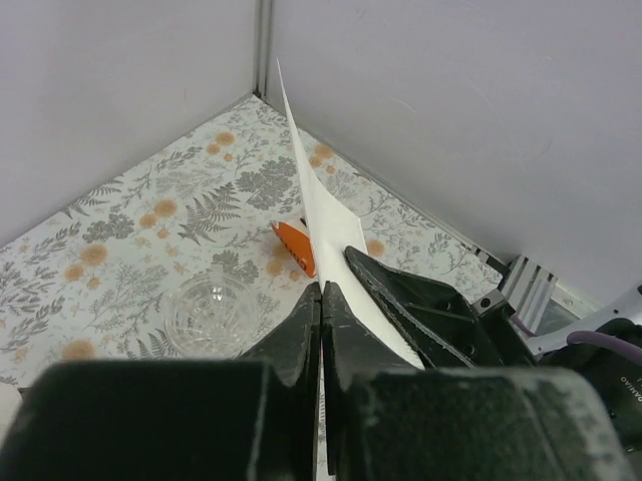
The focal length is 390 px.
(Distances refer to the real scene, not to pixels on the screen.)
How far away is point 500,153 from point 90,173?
75.5 centimetres

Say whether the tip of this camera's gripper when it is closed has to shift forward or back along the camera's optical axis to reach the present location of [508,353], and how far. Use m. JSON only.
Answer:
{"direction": "forward", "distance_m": 0.057}

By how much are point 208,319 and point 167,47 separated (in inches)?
18.92

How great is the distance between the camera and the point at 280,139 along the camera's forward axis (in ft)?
2.92

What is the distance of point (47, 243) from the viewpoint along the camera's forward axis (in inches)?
26.23

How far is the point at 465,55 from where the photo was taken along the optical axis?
0.65m

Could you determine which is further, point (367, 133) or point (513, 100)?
point (367, 133)

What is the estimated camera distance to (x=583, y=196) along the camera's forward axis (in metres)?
0.68

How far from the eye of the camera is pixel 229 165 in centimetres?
82.4

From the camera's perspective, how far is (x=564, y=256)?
784 mm

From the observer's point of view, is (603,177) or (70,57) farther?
(603,177)

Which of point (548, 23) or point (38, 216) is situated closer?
point (548, 23)

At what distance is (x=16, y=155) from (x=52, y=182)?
0.08 meters

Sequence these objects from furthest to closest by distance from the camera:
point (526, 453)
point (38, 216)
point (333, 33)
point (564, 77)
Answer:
point (333, 33)
point (38, 216)
point (564, 77)
point (526, 453)

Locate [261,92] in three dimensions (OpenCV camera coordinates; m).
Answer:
(-0.164, -0.373, 0.980)

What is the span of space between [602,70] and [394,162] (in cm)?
41.6

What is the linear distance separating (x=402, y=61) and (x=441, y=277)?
16.40 inches

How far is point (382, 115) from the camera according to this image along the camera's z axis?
0.82m

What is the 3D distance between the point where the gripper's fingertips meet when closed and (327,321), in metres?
0.04

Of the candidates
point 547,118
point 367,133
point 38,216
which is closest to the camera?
point 547,118

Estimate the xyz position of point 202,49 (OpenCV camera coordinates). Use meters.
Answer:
(-0.242, -0.373, 0.756)

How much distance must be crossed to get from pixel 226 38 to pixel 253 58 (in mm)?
115

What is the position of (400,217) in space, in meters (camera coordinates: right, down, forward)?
(0.157, -0.050, 0.839)

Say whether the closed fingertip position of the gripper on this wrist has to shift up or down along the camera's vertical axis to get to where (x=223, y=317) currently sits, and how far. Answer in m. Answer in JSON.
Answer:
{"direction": "down", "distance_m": 0.107}

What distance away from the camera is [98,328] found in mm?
613

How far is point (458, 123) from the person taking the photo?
73.4cm

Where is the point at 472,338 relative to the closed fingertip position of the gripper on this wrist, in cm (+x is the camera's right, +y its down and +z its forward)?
(7.8, 3.1, 5.5)
